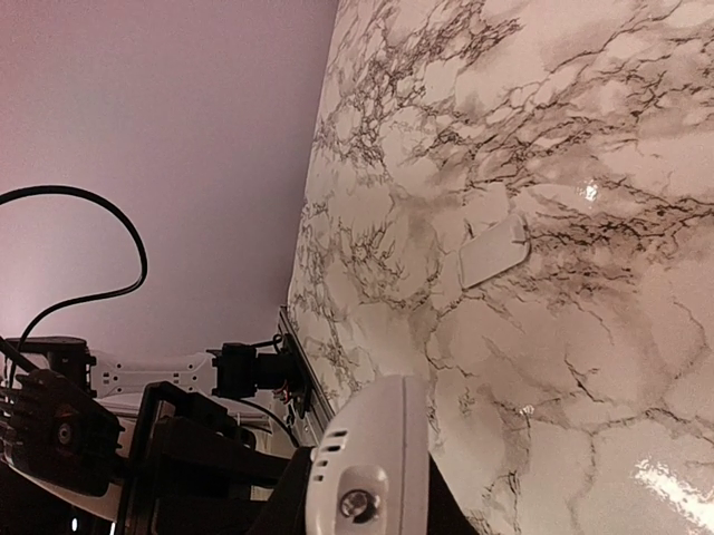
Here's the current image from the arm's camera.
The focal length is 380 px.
nearer to lens (the spot at pixel x=499, y=83 / the spot at pixel x=587, y=391): the spot at pixel x=587, y=391
less depth (the spot at pixel x=157, y=431 vs the spot at pixel x=537, y=134): the spot at pixel x=157, y=431
the spot at pixel x=558, y=315 compared to the spot at pixel x=172, y=28, nearer: the spot at pixel x=558, y=315
